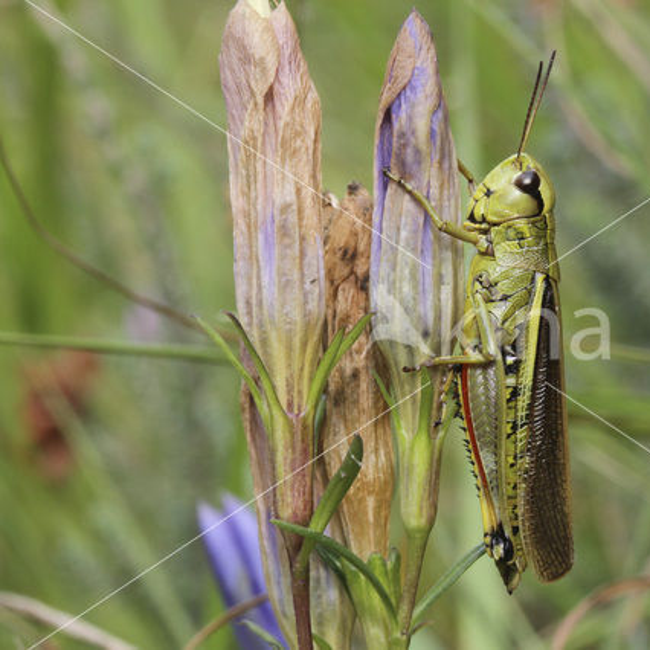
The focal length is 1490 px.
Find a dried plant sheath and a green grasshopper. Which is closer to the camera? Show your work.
Dried plant sheath: pixel (403, 222), depth ≈ 10.5 cm
Green grasshopper: pixel (511, 363), depth ≈ 12.5 cm
Compare the depths: 10.5 < 12.5
Closer: dried plant sheath
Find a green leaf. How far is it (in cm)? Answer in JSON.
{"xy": [331, 499], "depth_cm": 9.4}
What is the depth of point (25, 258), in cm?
18.5
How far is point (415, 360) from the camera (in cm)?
10.4
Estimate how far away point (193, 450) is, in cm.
18.3
